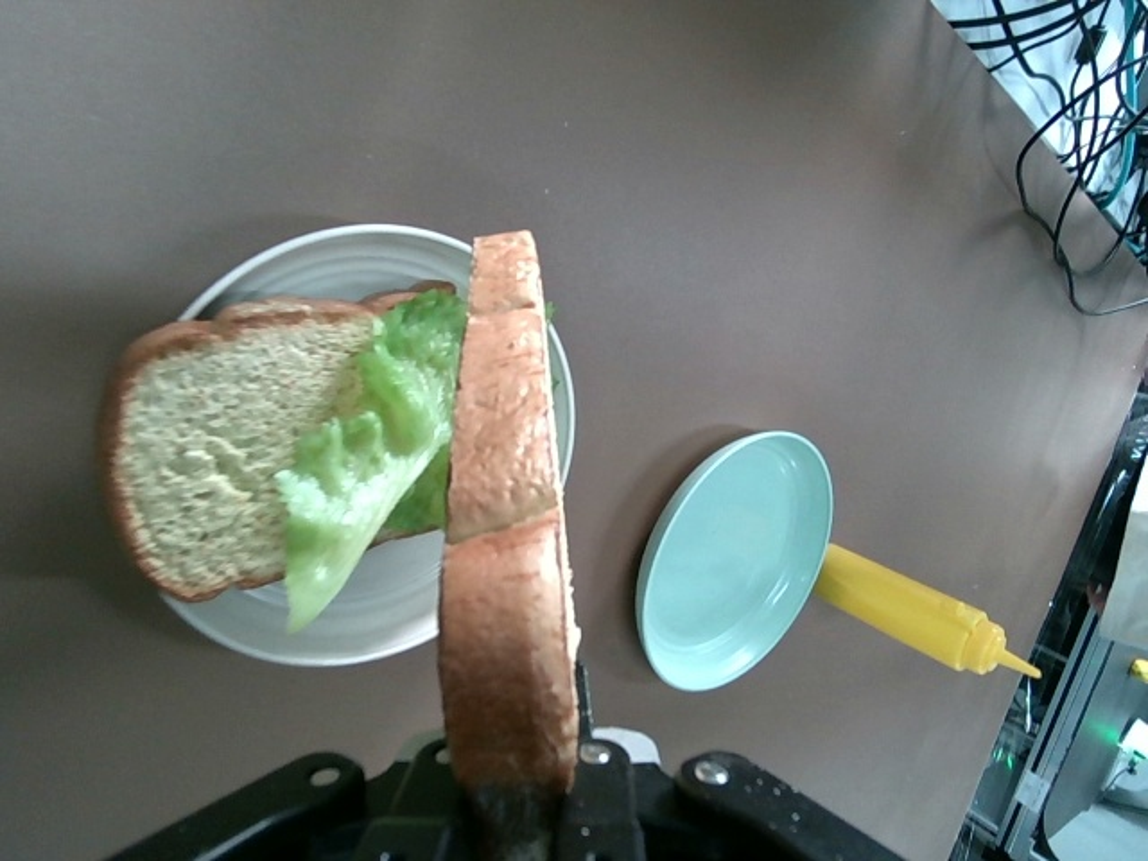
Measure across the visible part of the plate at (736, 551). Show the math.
Physical size ≈ 19.7 cm
Opposite edges: (670, 684), (795, 434)
Size in the image = √((795 - 670)² + (684 - 434)²) = 280 px
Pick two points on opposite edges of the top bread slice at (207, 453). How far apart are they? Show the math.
Physical size ≈ 10.8 cm
Opposite edges: (151, 576), (280, 298)
Size in the image = √((280 - 151)² + (576 - 298)²) = 306 px
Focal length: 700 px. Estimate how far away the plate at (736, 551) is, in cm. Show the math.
Depth = focal length × physical size / size in the image = 700 × 19.7 / 280 = 49.2 cm
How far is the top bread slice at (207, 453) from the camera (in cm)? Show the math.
Depth = focal length × physical size / size in the image = 700 × 10.8 / 306 = 24.7 cm
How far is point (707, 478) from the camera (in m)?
0.466
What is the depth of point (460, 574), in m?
0.099
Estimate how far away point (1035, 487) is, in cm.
91.9
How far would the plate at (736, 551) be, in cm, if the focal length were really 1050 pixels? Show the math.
Depth = focal length × physical size / size in the image = 1050 × 19.7 / 280 = 73.9 cm
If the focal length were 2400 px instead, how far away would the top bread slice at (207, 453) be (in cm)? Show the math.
Depth = focal length × physical size / size in the image = 2400 × 10.8 / 306 = 84.7 cm
